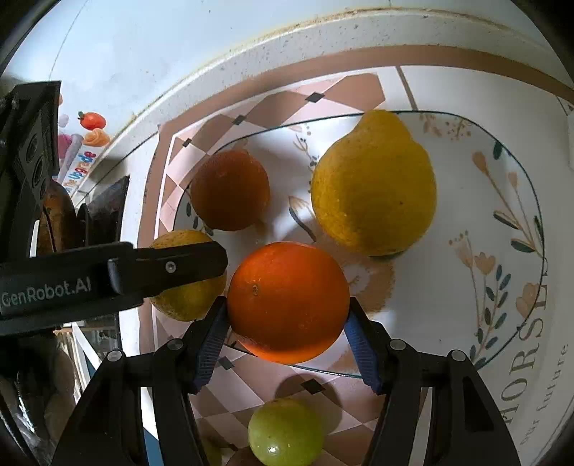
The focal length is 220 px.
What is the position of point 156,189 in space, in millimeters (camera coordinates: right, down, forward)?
(-176, -74, 259)

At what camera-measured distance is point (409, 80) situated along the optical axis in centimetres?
13.1

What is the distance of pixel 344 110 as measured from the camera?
6.13 inches

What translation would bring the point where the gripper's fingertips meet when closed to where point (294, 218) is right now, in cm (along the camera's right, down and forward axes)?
(0.5, -5.4, 2.7)

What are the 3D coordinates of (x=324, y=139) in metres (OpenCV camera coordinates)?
(0.027, -0.072, 0.140)

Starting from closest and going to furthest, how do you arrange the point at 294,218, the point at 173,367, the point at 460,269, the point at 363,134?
the point at 173,367 → the point at 363,134 → the point at 460,269 → the point at 294,218

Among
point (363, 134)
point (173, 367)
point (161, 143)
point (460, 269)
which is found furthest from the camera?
point (161, 143)

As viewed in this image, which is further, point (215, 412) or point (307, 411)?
point (215, 412)

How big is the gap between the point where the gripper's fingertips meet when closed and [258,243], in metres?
0.057

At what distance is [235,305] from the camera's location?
0.098 meters

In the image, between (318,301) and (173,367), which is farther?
(318,301)

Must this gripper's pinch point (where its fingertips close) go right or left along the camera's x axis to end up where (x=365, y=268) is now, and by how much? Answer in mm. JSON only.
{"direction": "right", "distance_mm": 49}

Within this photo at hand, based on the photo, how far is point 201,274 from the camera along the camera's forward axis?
0.107 m

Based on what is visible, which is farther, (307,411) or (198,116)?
(198,116)

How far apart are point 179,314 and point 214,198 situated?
7.3 centimetres

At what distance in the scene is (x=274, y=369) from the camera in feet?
0.517

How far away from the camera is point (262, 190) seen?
0.454 ft

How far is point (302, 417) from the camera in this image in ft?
0.375

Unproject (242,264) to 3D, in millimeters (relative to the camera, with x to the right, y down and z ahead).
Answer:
(-21, 10, 106)

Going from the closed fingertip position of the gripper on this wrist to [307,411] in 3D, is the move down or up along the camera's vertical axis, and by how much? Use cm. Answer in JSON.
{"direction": "down", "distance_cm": 8.2}

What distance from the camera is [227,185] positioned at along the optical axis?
0.125 meters

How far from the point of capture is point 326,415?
0.133 metres

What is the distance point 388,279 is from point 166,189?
263 millimetres

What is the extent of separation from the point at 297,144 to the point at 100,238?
44.4cm

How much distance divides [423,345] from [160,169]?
34.3 centimetres

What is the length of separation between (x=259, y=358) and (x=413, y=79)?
27.6 centimetres

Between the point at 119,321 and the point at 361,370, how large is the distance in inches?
15.62
